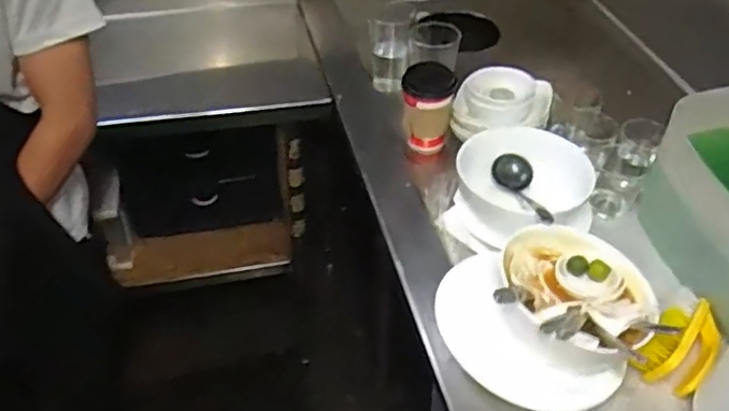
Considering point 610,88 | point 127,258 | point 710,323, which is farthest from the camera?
point 127,258

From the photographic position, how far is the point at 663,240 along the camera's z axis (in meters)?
0.897

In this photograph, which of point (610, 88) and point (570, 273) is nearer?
point (570, 273)

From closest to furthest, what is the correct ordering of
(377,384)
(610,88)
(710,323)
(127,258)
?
1. (710,323)
2. (610,88)
3. (127,258)
4. (377,384)

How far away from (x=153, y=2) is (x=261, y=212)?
56.8 centimetres

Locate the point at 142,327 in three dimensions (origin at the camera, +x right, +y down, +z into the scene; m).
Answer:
(-0.576, 0.316, 1.660)

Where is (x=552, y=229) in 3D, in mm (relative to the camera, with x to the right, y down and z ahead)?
(235, 30, 804)

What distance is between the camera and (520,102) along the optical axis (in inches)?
42.34

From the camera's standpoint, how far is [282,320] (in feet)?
6.024

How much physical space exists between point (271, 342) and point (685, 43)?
134.6 cm

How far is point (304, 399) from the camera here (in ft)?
5.801

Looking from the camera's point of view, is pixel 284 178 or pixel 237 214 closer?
pixel 284 178

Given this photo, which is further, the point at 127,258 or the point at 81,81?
the point at 127,258

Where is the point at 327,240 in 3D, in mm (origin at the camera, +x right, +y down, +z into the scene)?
(-113, 106, 1942)

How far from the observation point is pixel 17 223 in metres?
1.311

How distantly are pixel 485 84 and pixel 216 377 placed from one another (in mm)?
1131

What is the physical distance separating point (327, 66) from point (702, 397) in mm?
896

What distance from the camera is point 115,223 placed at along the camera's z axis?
56.81 inches

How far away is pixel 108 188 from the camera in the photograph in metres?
1.380

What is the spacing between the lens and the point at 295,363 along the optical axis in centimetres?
180.5

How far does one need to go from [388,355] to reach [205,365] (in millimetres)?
504

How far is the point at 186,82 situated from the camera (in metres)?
1.426

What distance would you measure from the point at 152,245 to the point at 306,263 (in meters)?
0.483
